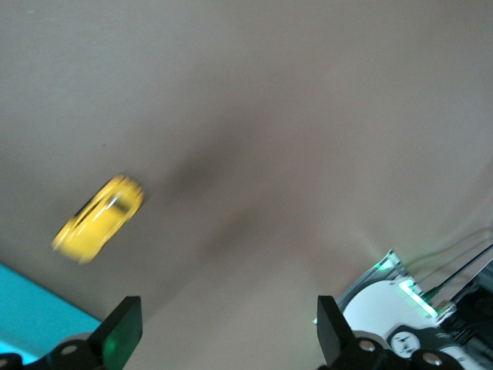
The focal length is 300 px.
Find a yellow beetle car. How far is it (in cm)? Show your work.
Location: (86, 233)
Endpoints: (84, 205), (114, 233)
Span in pixels = √((114 - 84)² + (233 - 205)²) = 41 px
Physical span ≈ 4.5 cm
Depth = focal length × physical span / span in pixels = 300 × 4.5 / 41 = 32.9 cm
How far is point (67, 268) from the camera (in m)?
0.361
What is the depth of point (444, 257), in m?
0.590
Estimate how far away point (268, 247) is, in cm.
44.5
